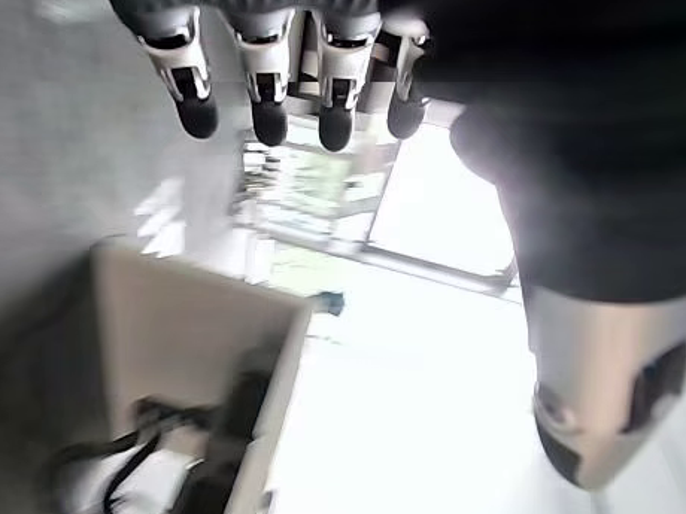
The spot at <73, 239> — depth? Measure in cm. 106.9 cm or so.
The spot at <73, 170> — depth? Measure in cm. 98.7 cm or so.
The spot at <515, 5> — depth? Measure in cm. 6.6 cm or so.
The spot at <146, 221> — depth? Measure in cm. 141.8 cm or so.
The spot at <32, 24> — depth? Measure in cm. 75.3 cm or so.
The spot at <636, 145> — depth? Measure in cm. 7.2 cm or so.
